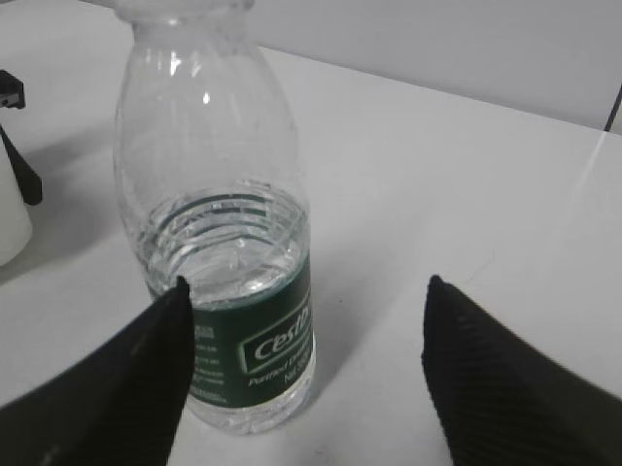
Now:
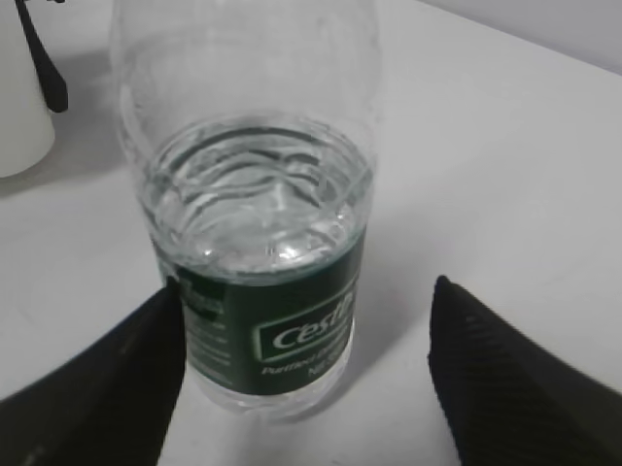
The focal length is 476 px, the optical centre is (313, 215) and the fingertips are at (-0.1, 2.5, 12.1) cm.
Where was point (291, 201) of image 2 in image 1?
[250, 244]
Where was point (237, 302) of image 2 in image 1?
[223, 324]
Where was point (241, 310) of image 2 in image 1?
[227, 330]
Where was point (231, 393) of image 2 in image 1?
[226, 410]
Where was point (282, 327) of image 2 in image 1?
[259, 340]
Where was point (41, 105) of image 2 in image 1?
[19, 201]
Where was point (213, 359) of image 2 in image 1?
[209, 382]
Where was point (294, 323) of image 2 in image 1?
[268, 335]
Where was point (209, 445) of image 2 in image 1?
[212, 461]
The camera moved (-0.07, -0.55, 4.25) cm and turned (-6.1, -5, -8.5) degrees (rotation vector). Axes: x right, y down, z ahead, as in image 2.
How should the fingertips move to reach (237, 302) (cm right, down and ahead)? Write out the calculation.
Same point in image 1: (223, 324)
Lens distortion: small
Corrected for the turn = (223, 324) rotated by (6.1, 5, 8.5) degrees = (256, 260)
Shift in y = 260 - 302 = -42 px
Pixels from centre = 260 - 215 = 45 px
Depth = (focal length * move down - pixels from centre * move ahead) / shift = (476 * (-0.55) - 45 * 4.25) / (-42) = (-261.8 - 191.25) / (-42) = -453.05 / (-42) = 10.8 cm
Right of the camera = (x - centre x) * depth / focal length = (237 - 313) * 10.8 / 476 = -1.7 cm
Down from the camera = (y - centre y) * depth / focal length = (302 - 215) * 10.8 / 476 = 2.0 cm
From the fingertips = (right, down, depth) - fingertips = (-1.7, 2.0, 10.8) - (-0.1, 2.5, 12.1) = (-1.6, -0.5, -1.3) cm
If I closed now, would that point be between the fingertips? maybe
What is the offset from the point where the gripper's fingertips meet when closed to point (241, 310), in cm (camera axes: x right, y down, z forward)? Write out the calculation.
Same point in image 1: (227, 330)
Lens distortion: small
Corrected for the turn = (227, 330) rotated by (6.1, 5, 8.5) degrees = (259, 266)
Shift in y = 266 - 310 = -44 px
Pixels from centre = 266 - 215 = 51 px
Depth = (focal length * move down - pixels from centre * move ahead) / shift = (476 * (-0.55) - 51 * 4.25) / (-44) = (-261.8 - 216.75) / (-44) = -478.55 / (-44) = 10.9 cm
Right of the camera = (x - centre x) * depth / focal length = (241 - 313) * 10.9 / 476 = -1.6 cm
Down from the camera = (y - centre y) * depth / focal length = (310 - 215) * 10.9 / 476 = 2.2 cm
From the fingertips = (right, down, depth) - fingertips = (-1.6, 2.2, 10.9) - (-0.1, 2.5, 12.1) = (-1.5, -0.3, -1.2) cm
If I closed now, would that point be between the fingertips? yes
